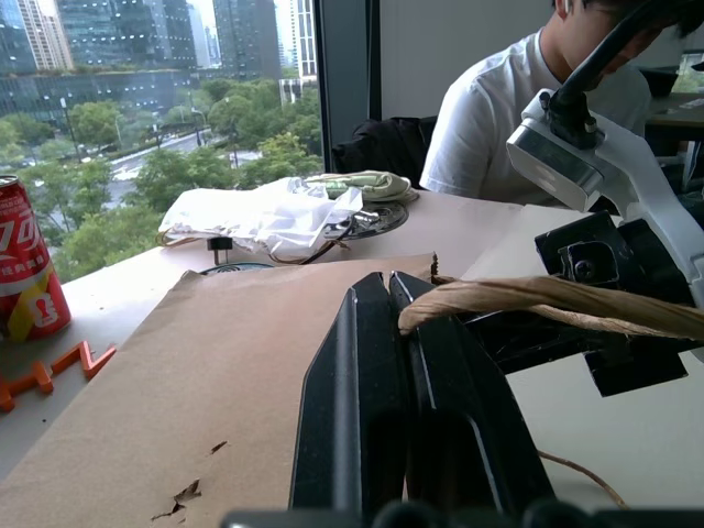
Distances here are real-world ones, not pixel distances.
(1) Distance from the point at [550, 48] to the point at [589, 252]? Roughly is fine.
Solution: approximately 85 centimetres
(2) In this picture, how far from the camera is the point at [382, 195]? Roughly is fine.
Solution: approximately 67 centimetres
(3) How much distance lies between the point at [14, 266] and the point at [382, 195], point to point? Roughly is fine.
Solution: approximately 47 centimetres
